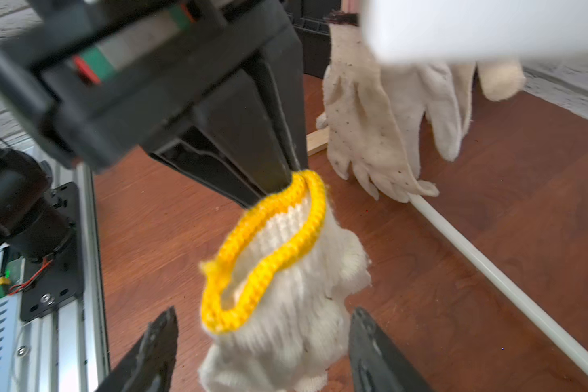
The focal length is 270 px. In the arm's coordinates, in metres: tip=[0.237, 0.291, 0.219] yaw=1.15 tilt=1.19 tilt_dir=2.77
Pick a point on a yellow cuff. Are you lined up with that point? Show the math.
Yellow cuff: at (268, 268)
Spot straight below the gripper: (265, 325)
Error right in the image ≈ 0.003 m
Error up in the image ≈ 0.011 m
Image right, in the arm's axes = (cos(yaw), sin(yaw)) = (cos(1.15), sin(1.15)) = (0.408, 0.913)
Image up, in the arm's axes = (-sin(yaw), cos(yaw)) = (-0.913, 0.408)
Move = error right * image right + error up * image up = 0.003 * (0.408, 0.913) + 0.011 * (-0.913, 0.408) = (-0.009, 0.007) m
New position = tip + move = (0.237, 0.291) + (-0.009, 0.007) = (0.228, 0.298) m
Length of the move = sqrt((-0.009)^2 + 0.007^2) = 0.011 m
Lined up (within 0.02 m)? 0.011 < 0.02, so yes
